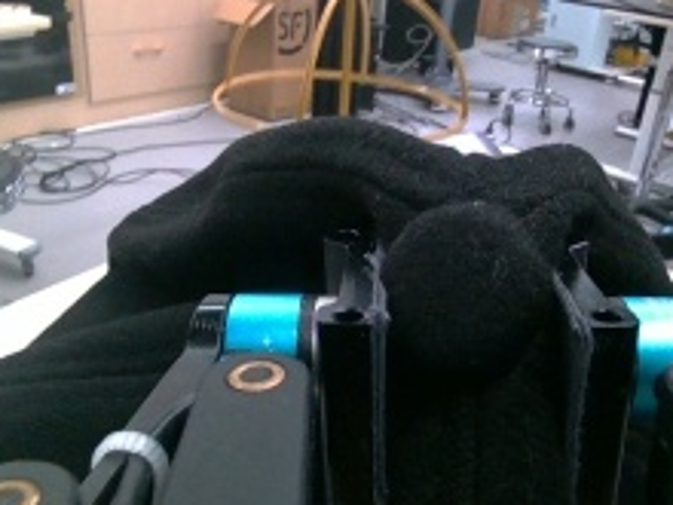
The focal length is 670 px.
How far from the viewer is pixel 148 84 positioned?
3.036m

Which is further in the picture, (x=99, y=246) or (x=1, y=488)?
(x=99, y=246)

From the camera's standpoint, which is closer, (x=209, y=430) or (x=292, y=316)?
(x=209, y=430)

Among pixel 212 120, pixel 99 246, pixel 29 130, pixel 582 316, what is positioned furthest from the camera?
pixel 212 120

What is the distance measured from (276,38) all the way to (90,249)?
4.846 ft

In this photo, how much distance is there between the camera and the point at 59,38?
2.684 metres

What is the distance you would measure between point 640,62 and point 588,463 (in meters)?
5.328

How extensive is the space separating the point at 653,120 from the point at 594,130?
1240 millimetres

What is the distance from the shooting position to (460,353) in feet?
0.281

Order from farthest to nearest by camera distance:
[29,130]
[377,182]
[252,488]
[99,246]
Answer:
[29,130]
[99,246]
[377,182]
[252,488]

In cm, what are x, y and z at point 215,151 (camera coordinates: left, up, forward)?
(48.2, 41.0, 272.1)

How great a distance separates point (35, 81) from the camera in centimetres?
266.2

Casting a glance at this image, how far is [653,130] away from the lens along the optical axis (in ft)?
7.816

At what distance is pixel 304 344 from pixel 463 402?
22mm

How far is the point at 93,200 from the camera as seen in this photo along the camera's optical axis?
2.213m

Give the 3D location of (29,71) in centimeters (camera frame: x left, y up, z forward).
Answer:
(117.9, 69.8, 263.1)

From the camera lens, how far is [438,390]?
0.289 ft

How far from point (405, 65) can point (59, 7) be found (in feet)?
6.767

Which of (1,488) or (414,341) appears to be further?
(414,341)

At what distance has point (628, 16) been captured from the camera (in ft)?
6.351

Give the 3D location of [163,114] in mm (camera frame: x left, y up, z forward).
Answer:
(790, 637, 3115)

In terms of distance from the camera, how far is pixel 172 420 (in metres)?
0.072

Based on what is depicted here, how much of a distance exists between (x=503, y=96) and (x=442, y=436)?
396.1 cm
